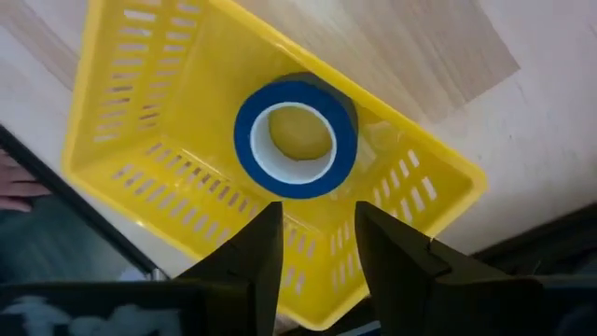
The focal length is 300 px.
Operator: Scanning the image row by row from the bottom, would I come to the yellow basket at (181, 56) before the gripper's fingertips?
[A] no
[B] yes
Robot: [A] no
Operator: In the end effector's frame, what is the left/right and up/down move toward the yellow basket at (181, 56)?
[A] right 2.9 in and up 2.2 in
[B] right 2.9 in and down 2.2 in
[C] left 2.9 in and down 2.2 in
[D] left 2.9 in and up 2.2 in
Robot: [D] left 2.9 in and up 2.2 in
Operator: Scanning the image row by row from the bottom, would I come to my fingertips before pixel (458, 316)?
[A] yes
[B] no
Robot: [B] no
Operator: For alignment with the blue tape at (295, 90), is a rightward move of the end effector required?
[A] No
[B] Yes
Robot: [A] No
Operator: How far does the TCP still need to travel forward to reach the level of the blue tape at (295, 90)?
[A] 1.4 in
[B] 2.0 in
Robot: [B] 2.0 in
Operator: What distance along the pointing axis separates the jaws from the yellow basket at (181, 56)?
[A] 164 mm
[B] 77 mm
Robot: [B] 77 mm
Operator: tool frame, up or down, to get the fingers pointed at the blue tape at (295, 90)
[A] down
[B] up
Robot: [B] up
